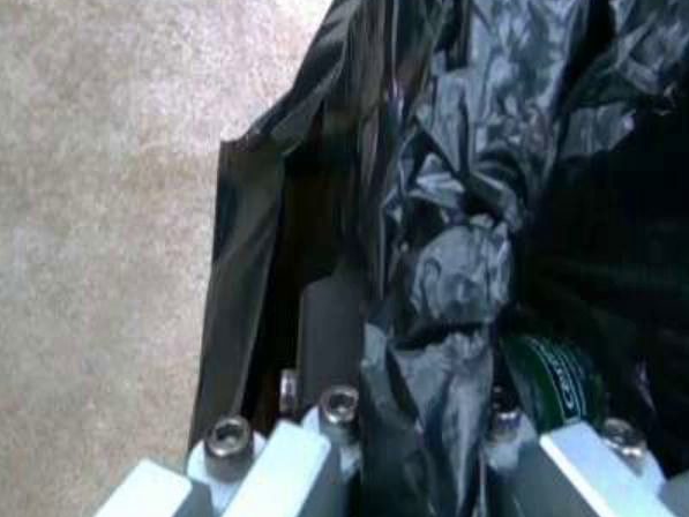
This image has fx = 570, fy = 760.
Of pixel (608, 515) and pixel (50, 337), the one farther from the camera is pixel (50, 337).
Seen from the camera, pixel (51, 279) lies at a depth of 16.2 in.
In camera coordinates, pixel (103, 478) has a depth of 14.9 in.
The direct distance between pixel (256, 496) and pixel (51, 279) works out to 15.4 in.
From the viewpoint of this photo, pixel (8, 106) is 17.6 in away.
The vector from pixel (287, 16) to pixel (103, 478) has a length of 15.0 in.
